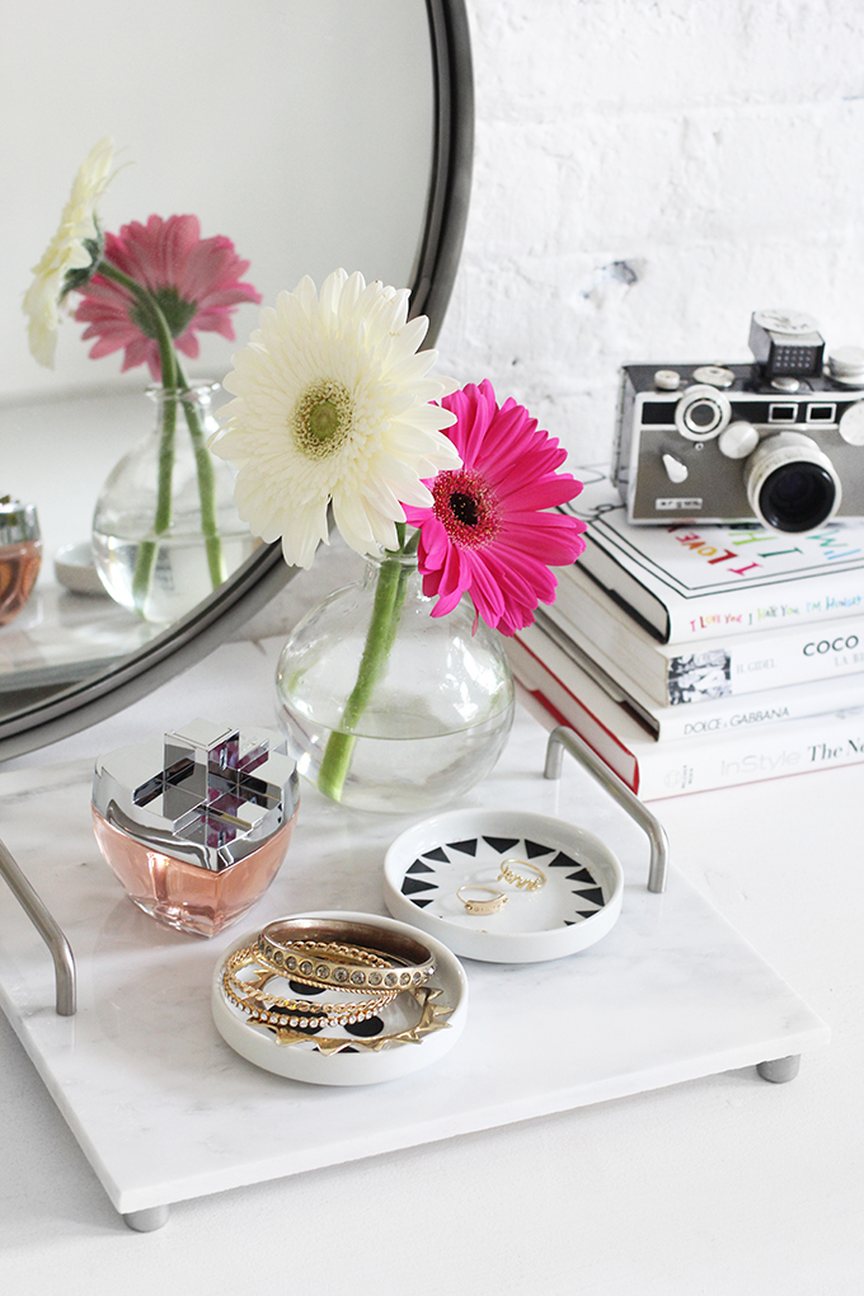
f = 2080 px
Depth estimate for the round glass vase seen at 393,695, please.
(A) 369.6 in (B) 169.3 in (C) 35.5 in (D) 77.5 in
(C)
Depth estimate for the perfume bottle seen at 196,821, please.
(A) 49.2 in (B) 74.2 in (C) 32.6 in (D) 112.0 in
(C)
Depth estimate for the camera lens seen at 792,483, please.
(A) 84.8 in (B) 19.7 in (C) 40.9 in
(C)
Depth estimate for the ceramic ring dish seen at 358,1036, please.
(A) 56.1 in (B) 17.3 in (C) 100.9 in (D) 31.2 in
(D)
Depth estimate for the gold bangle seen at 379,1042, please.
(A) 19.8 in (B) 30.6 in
(B)
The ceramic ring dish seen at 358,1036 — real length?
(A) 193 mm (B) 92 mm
(B)
